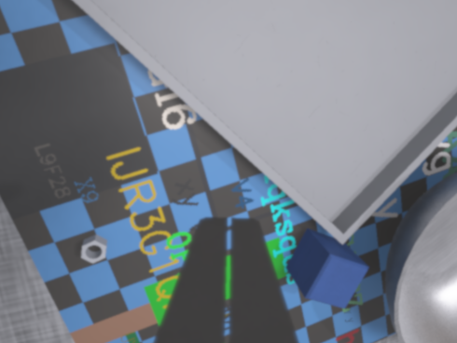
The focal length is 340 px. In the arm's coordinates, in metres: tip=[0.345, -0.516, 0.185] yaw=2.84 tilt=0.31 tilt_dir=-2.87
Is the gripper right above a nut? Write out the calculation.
Nut: at (94, 254)
Where the gripper would land: (178, 118)
Offset right in the image: about -0.051 m
Offset up in the image: about -0.079 m
Image right, in the arm's axes = (cos(yaw), sin(yaw)) = (cos(2.84), sin(2.84)) = (-0.955, 0.297)
Image up, in the arm's axes = (-sin(yaw), cos(yaw)) = (-0.297, -0.955)
Move = offset right * image right + offset up * image up = -0.051 * (-0.955, 0.297) + (-0.079) * (-0.297, -0.955) = (0.072, 0.060) m
Goal = tip + move = (0.345, -0.516) + (0.072, 0.060) = (0.417, -0.456) m
Distance to move = sqrt(0.072^2 + 0.060^2) = 0.094 m
Lined up (within 0.02 m)? 0.094 >= 0.02, so no
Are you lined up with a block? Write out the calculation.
Block: at (325, 268)
Where the gripper would land: (178, 118)
Offset right in the image: about 0.083 m
Offset up in the image: about -0.088 m
Image right, in the arm's axes = (cos(yaw), sin(yaw)) = (cos(2.84), sin(2.84)) = (-0.955, 0.297)
Image up, in the arm's axes = (-sin(yaw), cos(yaw)) = (-0.297, -0.955)
Move = offset right * image right + offset up * image up = 0.083 * (-0.955, 0.297) + (-0.088) * (-0.297, -0.955) = (-0.053, 0.109) m
Goal = tip + move = (0.345, -0.516) + (-0.053, 0.109) = (0.292, -0.407) m
Distance to move = sqrt((-0.053)^2 + 0.109^2) = 0.121 m
Lined up (within 0.02 m)? 0.121 >= 0.02, so no
